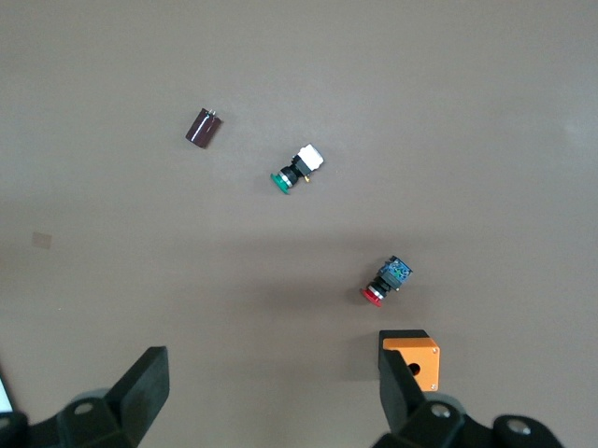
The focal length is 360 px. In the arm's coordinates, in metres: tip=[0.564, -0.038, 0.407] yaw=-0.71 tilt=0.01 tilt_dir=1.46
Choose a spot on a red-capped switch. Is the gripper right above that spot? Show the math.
Red-capped switch: pixel (385, 282)
Spot straight below the gripper: (293, 236)
Error right in the image ~ 0.141 m
Error up in the image ~ -0.071 m
Image right, in the arm's axes = (cos(yaw), sin(yaw)) = (cos(-0.71), sin(-0.71)) = (0.758, -0.652)
Image up, in the arm's axes = (-sin(yaw), cos(yaw)) = (0.652, 0.758)
Move = error right * image right + error up * image up = 0.141 * (0.758, -0.652) + (-0.071) * (0.652, 0.758) = (0.061, -0.146) m
New position = tip + move = (0.564, -0.038) + (0.061, -0.146) = (0.625, -0.184) m
Distance to move = sqrt(0.061**2 + (-0.146)**2) = 0.158 m
Lined up (within 0.02 m)? 0.158 >= 0.02, so no
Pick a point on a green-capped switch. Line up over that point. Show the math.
Green-capped switch: pixel (297, 170)
Spot straight below the gripper: (293, 236)
Error right in the image ~ 0.008 m
Error up in the image ~ 0.102 m
Image right, in the arm's axes = (cos(yaw), sin(yaw)) = (cos(-0.71), sin(-0.71)) = (0.758, -0.652)
Image up, in the arm's axes = (-sin(yaw), cos(yaw)) = (0.652, 0.758)
Move = error right * image right + error up * image up = 0.008 * (0.758, -0.652) + 0.102 * (0.652, 0.758) = (0.073, 0.072) m
New position = tip + move = (0.564, -0.038) + (0.073, 0.072) = (0.637, 0.034) m
Distance to move = sqrt(0.073**2 + 0.072**2) = 0.103 m
Already lined up (within 0.02 m)? 0.103 >= 0.02, so no
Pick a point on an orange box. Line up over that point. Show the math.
Orange box: pixel (418, 359)
Spot straight below the gripper: (293, 236)
Error right in the image ~ 0.184 m
Error up in the image ~ -0.182 m
Image right, in the arm's axes = (cos(yaw), sin(yaw)) = (cos(-0.71), sin(-0.71)) = (0.758, -0.652)
Image up, in the arm's axes = (-sin(yaw), cos(yaw)) = (0.652, 0.758)
Move = error right * image right + error up * image up = 0.184 * (0.758, -0.652) + (-0.182) * (0.652, 0.758) = (0.021, -0.258) m
New position = tip + move = (0.564, -0.038) + (0.021, -0.258) = (0.585, -0.296) m
Distance to move = sqrt(0.021**2 + (-0.258)**2) = 0.259 m
Already lined up (within 0.02 m)? 0.259 >= 0.02, so no
